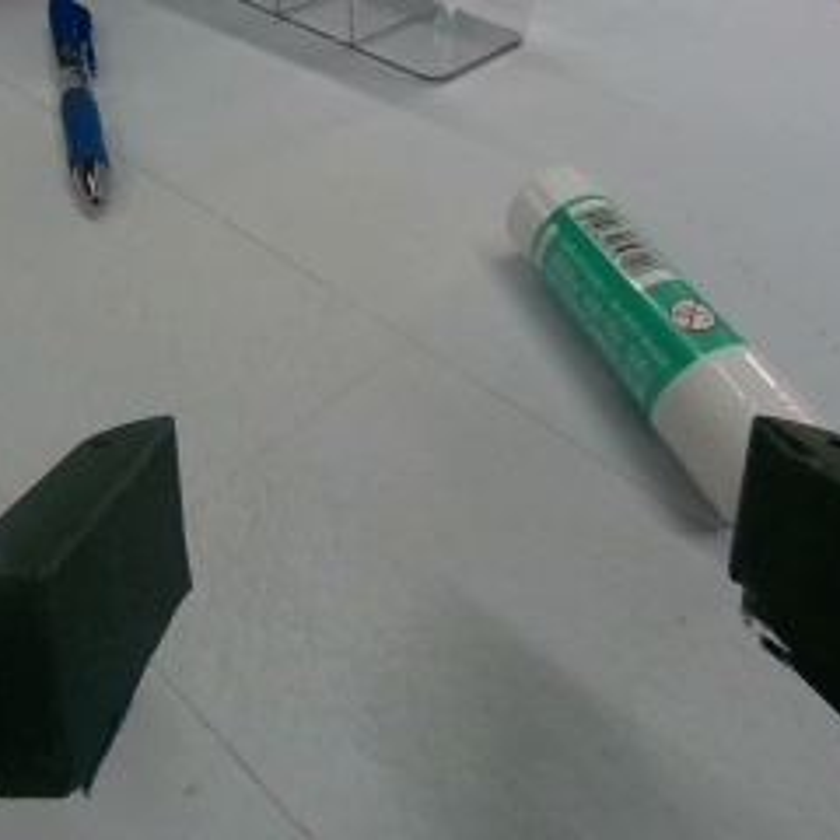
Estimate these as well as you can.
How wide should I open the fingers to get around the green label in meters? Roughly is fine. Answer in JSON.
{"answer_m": 0.02}
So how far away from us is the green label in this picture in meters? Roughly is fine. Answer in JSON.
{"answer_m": 0.16}
